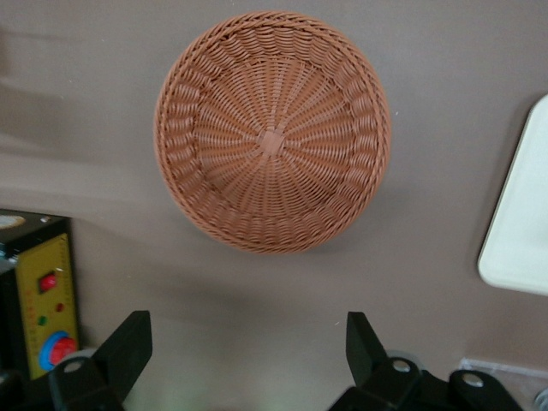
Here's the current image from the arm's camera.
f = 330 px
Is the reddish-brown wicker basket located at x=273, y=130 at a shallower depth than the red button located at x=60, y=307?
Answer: yep
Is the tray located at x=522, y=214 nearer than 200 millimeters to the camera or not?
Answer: nope
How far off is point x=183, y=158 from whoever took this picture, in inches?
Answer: 18
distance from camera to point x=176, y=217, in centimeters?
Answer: 51
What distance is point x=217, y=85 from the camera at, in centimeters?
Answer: 44
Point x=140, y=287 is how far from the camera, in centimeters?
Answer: 56
